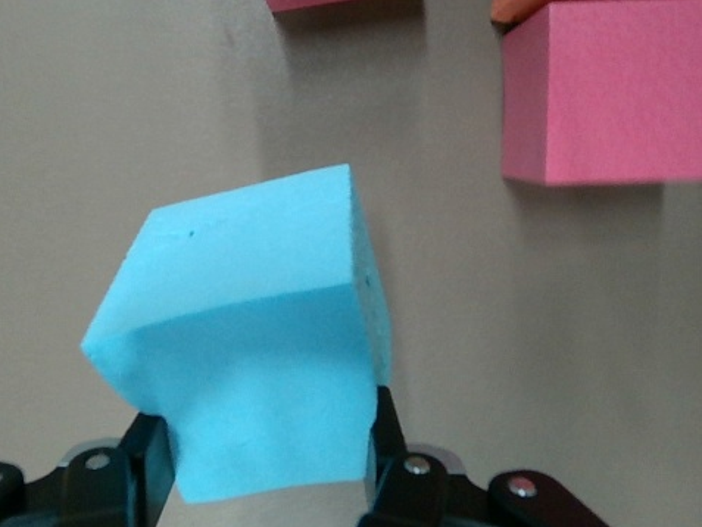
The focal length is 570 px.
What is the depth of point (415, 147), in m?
0.255
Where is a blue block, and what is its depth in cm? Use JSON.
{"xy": [242, 327], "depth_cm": 11.9}
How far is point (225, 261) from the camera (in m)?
0.132
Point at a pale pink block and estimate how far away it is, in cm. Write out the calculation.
Pixel: (615, 84)
Edges: (616, 0), (620, 182)
Size in the image = sqrt((620 - 616)^2 + (182 - 0)^2) = 182 px
Physical size: about 6.0 cm
Distance from the camera = focal length * physical size / size in the image = 570 * 6.0 / 182 = 18.8 cm
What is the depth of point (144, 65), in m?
0.257
